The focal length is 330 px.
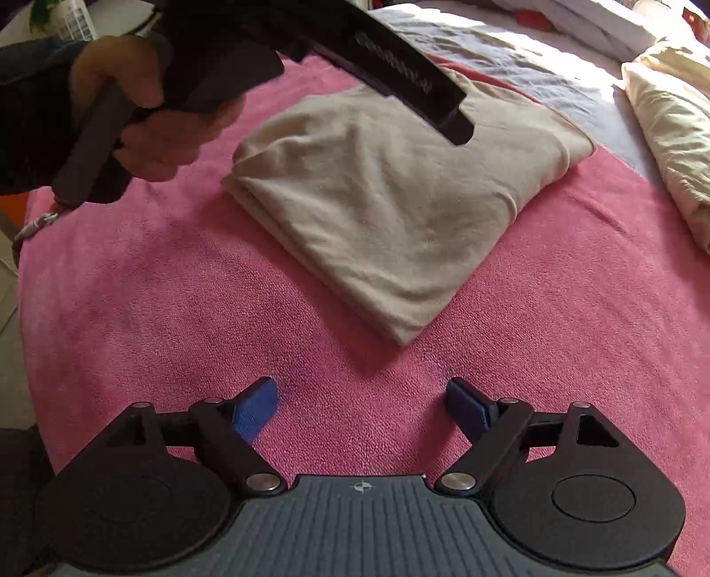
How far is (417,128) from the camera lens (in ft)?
0.732

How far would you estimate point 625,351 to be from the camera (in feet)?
0.524

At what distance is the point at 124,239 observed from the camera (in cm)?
21.6

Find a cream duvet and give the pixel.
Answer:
(666, 133)

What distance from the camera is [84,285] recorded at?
0.197m

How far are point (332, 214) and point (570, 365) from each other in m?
0.170

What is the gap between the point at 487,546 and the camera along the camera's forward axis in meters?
0.037

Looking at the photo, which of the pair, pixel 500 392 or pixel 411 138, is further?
pixel 411 138

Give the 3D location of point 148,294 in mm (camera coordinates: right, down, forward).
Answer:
(-143, -7, 190)

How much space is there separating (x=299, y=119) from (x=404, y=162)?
0.091 m

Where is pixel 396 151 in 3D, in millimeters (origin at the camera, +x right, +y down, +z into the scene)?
(24, -108, 214)

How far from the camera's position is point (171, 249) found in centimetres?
20.7

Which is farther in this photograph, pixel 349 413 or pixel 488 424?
pixel 349 413

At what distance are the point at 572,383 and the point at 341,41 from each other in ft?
0.629

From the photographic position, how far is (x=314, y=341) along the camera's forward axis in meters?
0.171

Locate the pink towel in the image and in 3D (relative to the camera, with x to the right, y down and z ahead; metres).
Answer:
(177,311), at (-0.114, 0.003, 0.182)

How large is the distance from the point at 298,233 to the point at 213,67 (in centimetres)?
10.9

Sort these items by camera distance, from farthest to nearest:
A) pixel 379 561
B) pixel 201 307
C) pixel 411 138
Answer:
pixel 411 138, pixel 201 307, pixel 379 561

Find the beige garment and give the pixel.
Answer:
[400, 200]

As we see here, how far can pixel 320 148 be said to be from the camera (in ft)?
0.739
